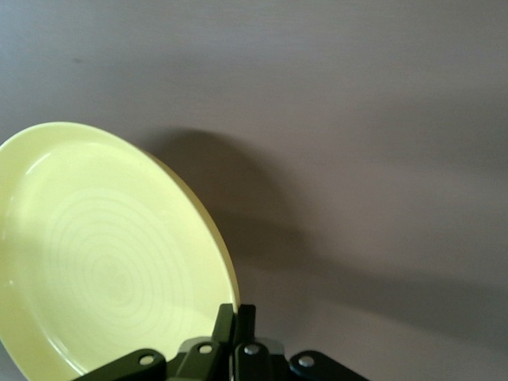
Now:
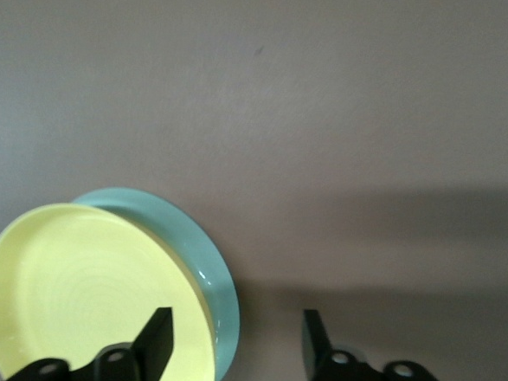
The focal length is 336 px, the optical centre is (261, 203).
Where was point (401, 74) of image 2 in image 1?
[177, 111]
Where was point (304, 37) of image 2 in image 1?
[108, 58]
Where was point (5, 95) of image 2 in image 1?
out of view
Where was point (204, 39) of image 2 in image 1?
[38, 38]
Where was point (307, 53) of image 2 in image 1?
[111, 73]
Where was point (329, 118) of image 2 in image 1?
[130, 134]
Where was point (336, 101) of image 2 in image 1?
[134, 121]
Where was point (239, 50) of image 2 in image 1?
[64, 56]
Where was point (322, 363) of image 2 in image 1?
on the gripper
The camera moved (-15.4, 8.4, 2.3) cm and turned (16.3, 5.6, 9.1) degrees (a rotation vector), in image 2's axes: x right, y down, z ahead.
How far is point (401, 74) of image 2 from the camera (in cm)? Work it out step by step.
In image 1: (177, 111)
Lens distortion: small
Without the rotation = (177, 111) rotated by (-16.3, -5.6, -9.1) degrees = (138, 224)
Shift in x = 138 - 401 = -263 px
Pixels from centre = 138 - 261 = -123 px
Depth = (focal length * move right - pixels from centre * move ahead) / shift = (336 * (-15.4) - (-123) * 2.3) / (-263) = (-5174.4 - (-282.9)) / (-263) = -4891.5 / (-263) = 18.6 cm
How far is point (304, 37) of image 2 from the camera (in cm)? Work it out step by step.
In image 1: (108, 58)
Lens distortion: small
Without the rotation = (108, 58) rotated by (-16.3, -5.6, -9.1) degrees = (65, 184)
Shift in x = 65 - 304 = -239 px
Pixels from centre = 65 - 261 = -196 px
Depth = (focal length * move right - pixels from centre * move ahead) / shift = (336 * (-15.4) - (-196) * 2.3) / (-239) = (-5174.4 - (-450.8)) / (-239) = -4723.6 / (-239) = 19.8 cm
